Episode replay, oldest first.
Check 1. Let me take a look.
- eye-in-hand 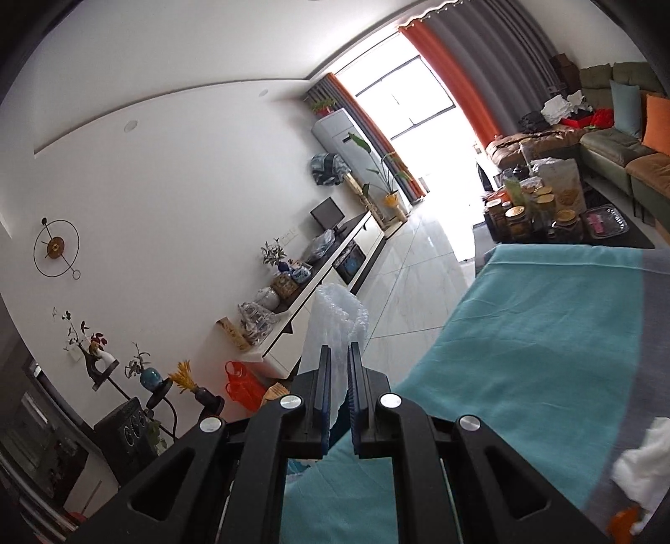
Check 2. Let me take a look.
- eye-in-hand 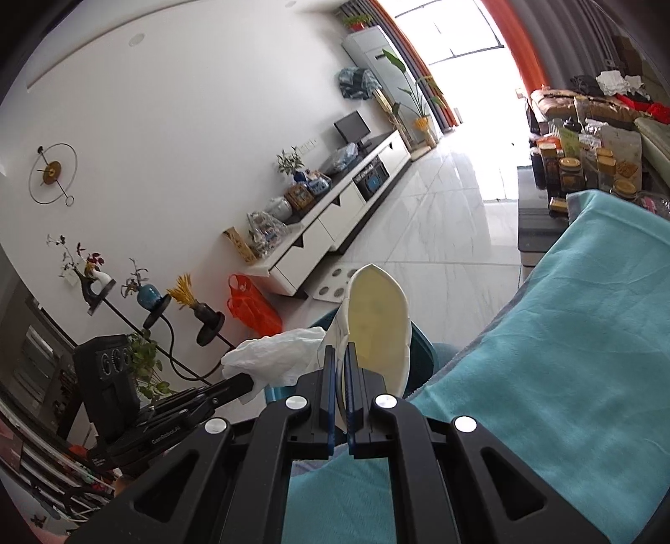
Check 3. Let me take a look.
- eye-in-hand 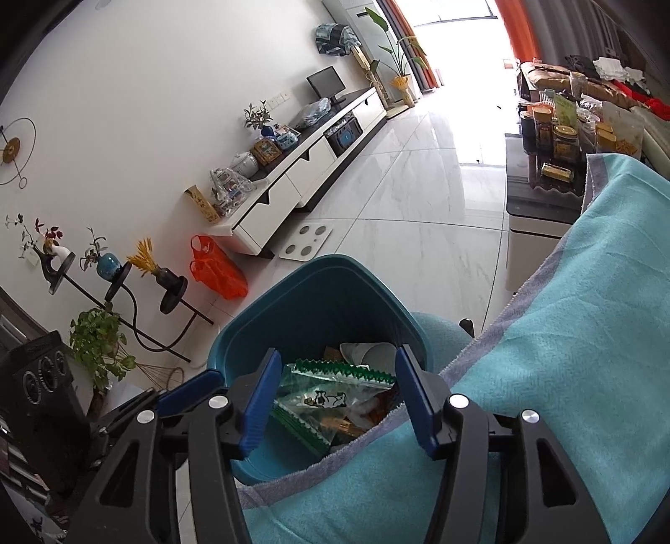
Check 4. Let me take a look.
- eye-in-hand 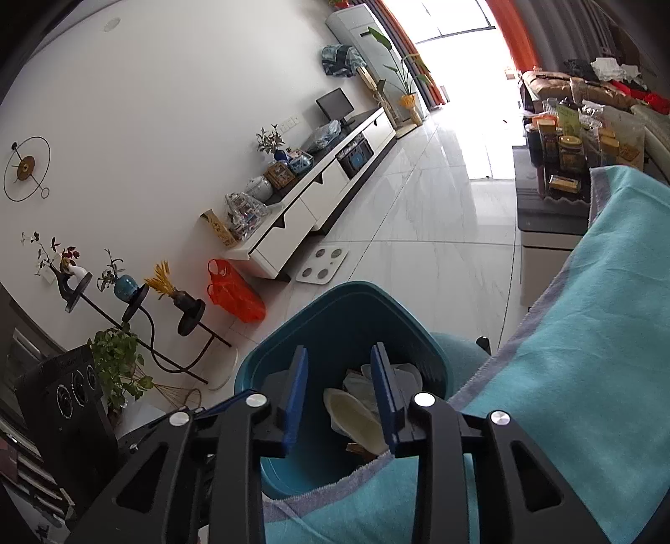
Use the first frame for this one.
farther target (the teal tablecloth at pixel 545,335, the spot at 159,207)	The spot at 159,207.
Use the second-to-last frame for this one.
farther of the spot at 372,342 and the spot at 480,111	The spot at 480,111.
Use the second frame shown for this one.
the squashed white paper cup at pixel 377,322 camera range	0.15 m.
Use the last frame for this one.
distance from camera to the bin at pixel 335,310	0.29 m.
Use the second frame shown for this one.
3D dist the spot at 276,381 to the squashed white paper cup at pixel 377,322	0.13 m.
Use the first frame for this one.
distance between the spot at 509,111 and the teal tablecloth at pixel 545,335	3.41 m.
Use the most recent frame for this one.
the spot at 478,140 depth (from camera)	1.60 m.
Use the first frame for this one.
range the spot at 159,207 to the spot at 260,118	1.66 m.
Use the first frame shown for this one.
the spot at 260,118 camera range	2.37 m.
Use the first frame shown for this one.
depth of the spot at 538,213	0.64 m.
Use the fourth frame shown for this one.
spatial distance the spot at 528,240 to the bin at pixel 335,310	0.52 m.
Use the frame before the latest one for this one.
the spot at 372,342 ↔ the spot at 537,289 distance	0.21 m.
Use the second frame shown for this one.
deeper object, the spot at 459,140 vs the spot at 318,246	The spot at 459,140.
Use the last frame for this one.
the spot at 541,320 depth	0.11 m.
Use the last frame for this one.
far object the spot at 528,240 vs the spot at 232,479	The spot at 528,240.
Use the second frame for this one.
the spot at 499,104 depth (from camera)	2.13 m.
